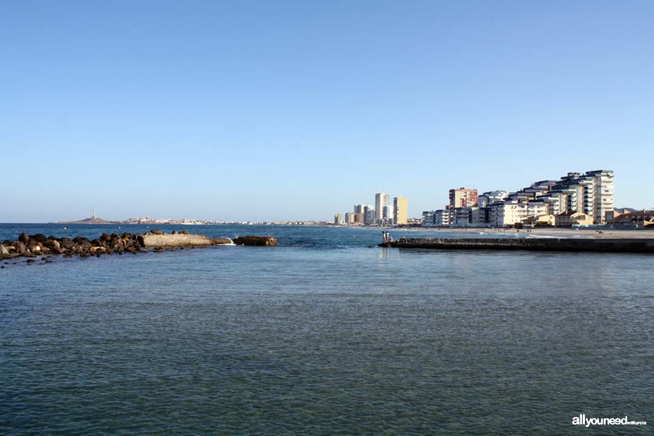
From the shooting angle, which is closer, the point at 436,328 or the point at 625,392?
the point at 625,392

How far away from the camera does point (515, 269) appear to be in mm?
35406

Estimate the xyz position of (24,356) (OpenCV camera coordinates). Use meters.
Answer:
(-7.36, 3.37, 11.74)

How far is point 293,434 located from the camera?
758cm

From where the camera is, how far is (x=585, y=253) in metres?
56.5

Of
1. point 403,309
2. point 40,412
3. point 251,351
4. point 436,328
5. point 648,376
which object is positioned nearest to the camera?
point 40,412

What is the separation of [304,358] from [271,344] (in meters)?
1.58

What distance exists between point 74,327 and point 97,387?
20.6 ft

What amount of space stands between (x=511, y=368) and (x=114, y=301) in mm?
16075

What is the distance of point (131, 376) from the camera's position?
10.2m

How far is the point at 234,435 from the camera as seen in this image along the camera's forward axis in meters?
7.52

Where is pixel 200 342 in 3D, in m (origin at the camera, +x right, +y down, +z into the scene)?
(-3.44, 3.37, 13.08)

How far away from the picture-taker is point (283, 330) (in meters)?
14.5

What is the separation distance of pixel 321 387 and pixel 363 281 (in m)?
19.0

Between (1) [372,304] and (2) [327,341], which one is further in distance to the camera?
(1) [372,304]

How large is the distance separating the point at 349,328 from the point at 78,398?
25.8ft

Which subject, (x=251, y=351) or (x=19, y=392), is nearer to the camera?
(x=19, y=392)

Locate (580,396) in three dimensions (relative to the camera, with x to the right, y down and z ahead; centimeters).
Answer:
(475, 335, 904)

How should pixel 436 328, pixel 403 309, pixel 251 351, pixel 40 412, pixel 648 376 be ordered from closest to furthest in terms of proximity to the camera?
pixel 40 412 < pixel 648 376 < pixel 251 351 < pixel 436 328 < pixel 403 309

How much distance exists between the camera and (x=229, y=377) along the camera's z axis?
1013cm

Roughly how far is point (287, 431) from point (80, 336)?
8.84 meters

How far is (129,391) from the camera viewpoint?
9344 millimetres

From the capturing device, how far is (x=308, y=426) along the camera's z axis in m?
7.83
